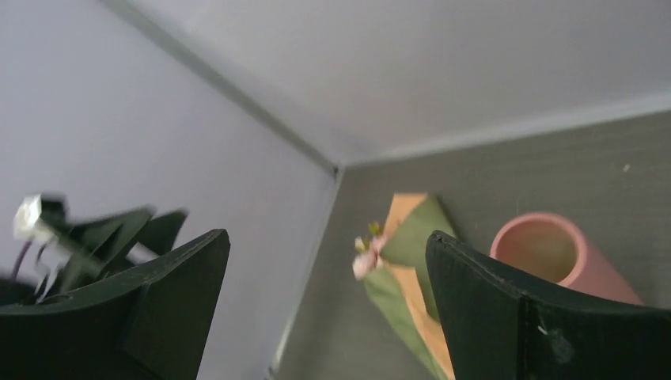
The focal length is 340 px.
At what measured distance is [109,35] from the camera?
0.761m

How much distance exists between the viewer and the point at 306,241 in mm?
1107

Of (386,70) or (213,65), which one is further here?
(213,65)

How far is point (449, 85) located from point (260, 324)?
0.792 metres

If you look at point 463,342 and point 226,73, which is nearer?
point 463,342

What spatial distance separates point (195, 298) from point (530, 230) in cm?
36.9

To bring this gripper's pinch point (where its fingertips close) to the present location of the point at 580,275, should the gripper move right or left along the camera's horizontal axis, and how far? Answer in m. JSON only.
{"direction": "right", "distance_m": 0.234}

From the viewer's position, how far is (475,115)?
0.754m

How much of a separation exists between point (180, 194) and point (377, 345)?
1.913ft

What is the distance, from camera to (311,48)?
74.2cm

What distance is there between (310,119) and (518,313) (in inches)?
37.16

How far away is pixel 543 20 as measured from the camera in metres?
0.529

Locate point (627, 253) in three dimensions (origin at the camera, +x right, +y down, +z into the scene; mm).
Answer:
(450, 90, 515)

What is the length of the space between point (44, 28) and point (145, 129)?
25.9 cm

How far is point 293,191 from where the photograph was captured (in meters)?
1.083

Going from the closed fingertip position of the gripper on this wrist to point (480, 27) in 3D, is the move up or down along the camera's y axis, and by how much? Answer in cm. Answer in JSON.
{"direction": "up", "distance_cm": 30.0}

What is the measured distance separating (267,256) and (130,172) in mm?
424

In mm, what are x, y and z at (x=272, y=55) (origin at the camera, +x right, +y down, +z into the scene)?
(-138, -325, 802)

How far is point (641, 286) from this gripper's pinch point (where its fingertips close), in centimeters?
57.2

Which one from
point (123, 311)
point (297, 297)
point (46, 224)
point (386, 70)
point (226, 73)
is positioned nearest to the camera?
point (123, 311)

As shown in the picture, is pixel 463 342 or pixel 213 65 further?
pixel 213 65

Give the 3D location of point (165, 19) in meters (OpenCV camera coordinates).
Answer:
(-0.395, -0.417, 0.808)

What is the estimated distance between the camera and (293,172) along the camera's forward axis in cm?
108.8

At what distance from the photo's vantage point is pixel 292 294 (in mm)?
1055

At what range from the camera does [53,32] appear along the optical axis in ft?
2.281

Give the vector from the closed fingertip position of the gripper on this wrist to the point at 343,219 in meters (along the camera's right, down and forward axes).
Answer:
(0.037, 0.056, 0.857)

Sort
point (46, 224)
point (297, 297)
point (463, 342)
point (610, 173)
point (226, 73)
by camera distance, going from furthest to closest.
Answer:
1. point (297, 297)
2. point (226, 73)
3. point (610, 173)
4. point (46, 224)
5. point (463, 342)
